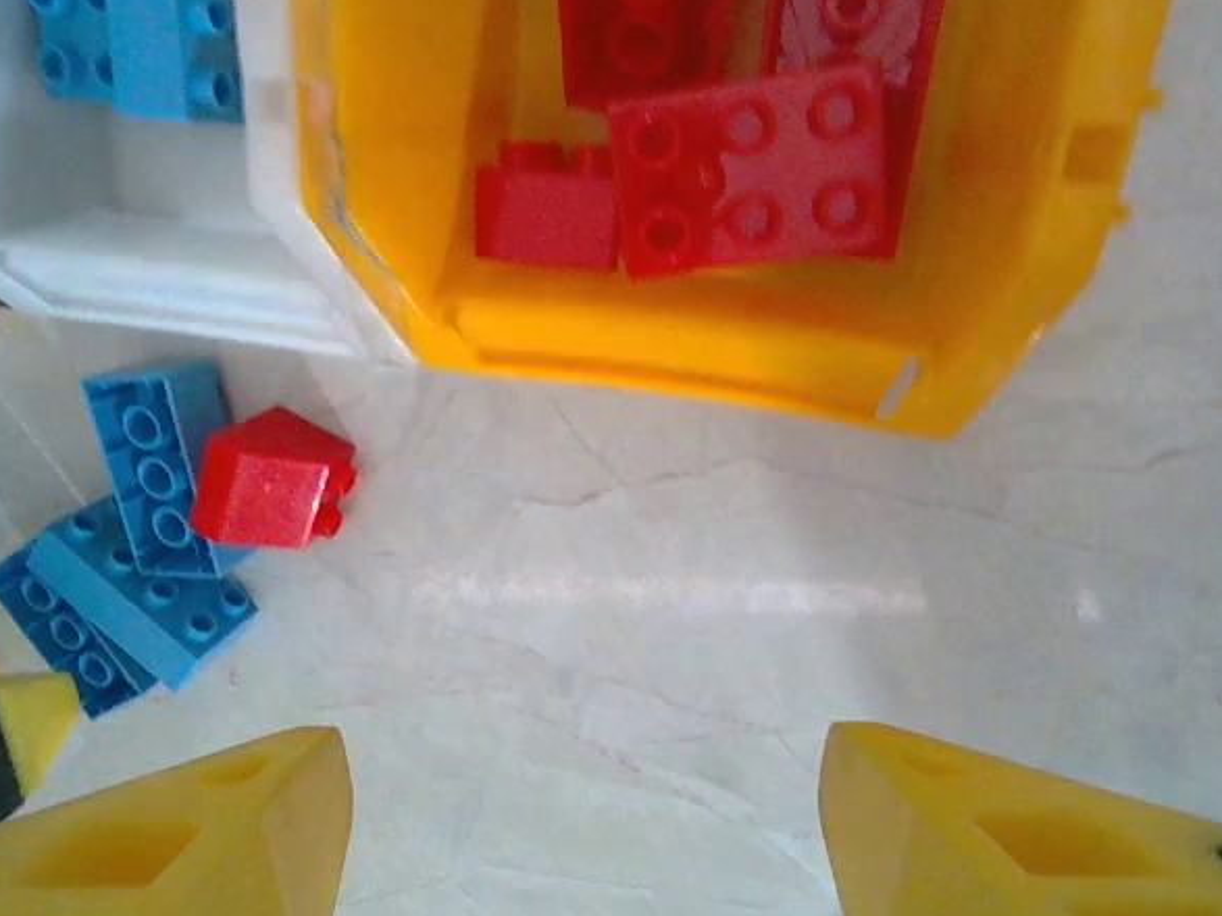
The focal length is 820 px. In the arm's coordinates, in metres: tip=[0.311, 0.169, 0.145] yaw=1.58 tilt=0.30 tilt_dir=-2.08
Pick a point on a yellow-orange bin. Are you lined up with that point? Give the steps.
Yellow-orange bin: at (427, 55)
Going straight down, the gripper lands at: (709, 442)
Error right in the image ≈ -0.051 m
Error up in the image ≈ 0.088 m
Image right, in the arm's axes = (cos(yaw), sin(yaw)) = (cos(1.58), sin(1.58)) = (-0.009, 1.000)
Image up, in the arm's axes = (-sin(yaw), cos(yaw)) = (-1.000, -0.009)
Move = error right × image right + error up × image up = -0.051 × (-0.009, 1.000) + 0.088 × (-1.000, -0.009) = (-0.088, -0.052) m
New position = tip + move = (0.311, 0.169) + (-0.088, -0.052) = (0.223, 0.117) m
Length of the move = √((-0.088)² + (-0.052)²) = 0.102 m
Lined up (within 0.02 m)? 0.102 ≥ 0.02, so no
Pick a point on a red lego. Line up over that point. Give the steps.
Red lego: at (760, 169)
Going straight down, the gripper lands at: (709, 442)
Error right in the image ≈ 0.013 m
Error up in the image ≈ 0.066 m
Image right, in the arm's axes = (cos(yaw), sin(yaw)) = (cos(1.58), sin(1.58)) = (-0.009, 1.000)
Image up, in the arm's axes = (-sin(yaw), cos(yaw)) = (-1.000, -0.009)
Move = error right × image right + error up × image up = 0.013 × (-0.009, 1.000) + 0.066 × (-1.000, -0.009) = (-0.066, 0.012) m
New position = tip + move = (0.311, 0.169) + (-0.066, 0.012) = (0.245, 0.181) m
Length of the move = √((-0.066)² + 0.012²) = 0.067 m
Lined up to begin with (within 0.02 m)? 0.067 ≥ 0.02, so no
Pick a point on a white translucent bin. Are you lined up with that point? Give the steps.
White translucent bin: at (75, 211)
Going straight down, the gripper lands at: (709, 442)
Error right in the image ≈ -0.182 m
Error up in the image ≈ 0.061 m
Image right, in the arm's axes = (cos(yaw), sin(yaw)) = (cos(1.58), sin(1.58)) = (-0.009, 1.000)
Image up, in the arm's axes = (-sin(yaw), cos(yaw)) = (-1.000, -0.009)
Move = error right × image right + error up × image up = -0.182 × (-0.009, 1.000) + 0.061 × (-1.000, -0.009) = (-0.059, -0.183) m
New position = tip + move = (0.311, 0.169) + (-0.059, -0.183) = (0.252, -0.014) m
Length of the move = √((-0.059)² + (-0.183)²) = 0.192 m
Lined up (within 0.02 m)? 0.192 ≥ 0.02, so no
